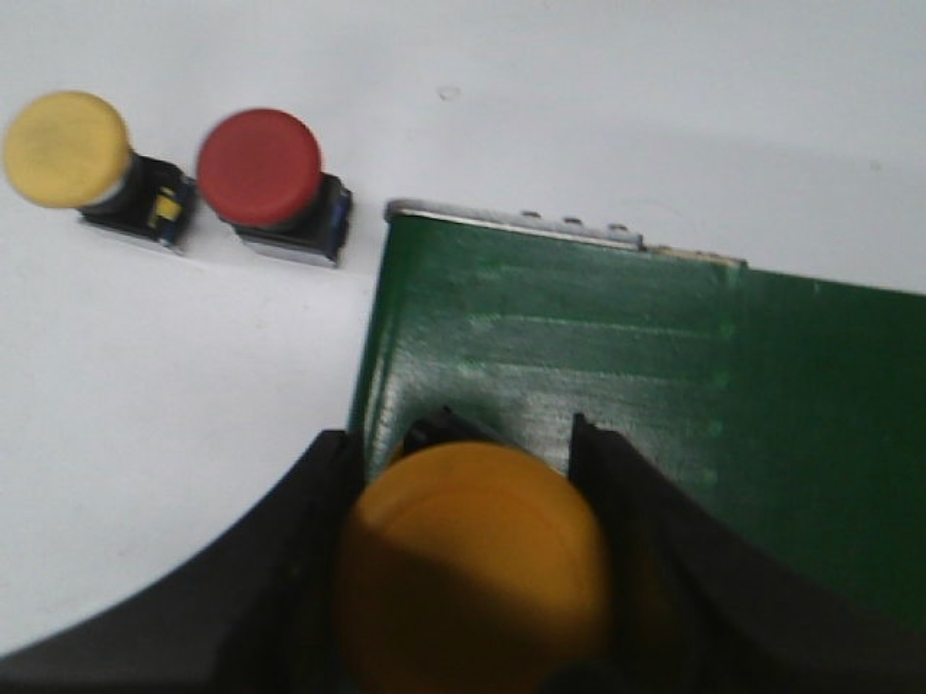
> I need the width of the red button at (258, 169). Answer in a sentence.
The real-world width of the red button at (258, 169) is close to 3.6 centimeters.
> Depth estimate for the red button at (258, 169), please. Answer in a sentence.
In camera coordinates, the red button at (258, 169) has a depth of 21.5 centimeters.
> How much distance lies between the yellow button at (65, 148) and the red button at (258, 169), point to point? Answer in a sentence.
A string stretched from the yellow button at (65, 148) to the red button at (258, 169) would measure 5.8 centimeters.
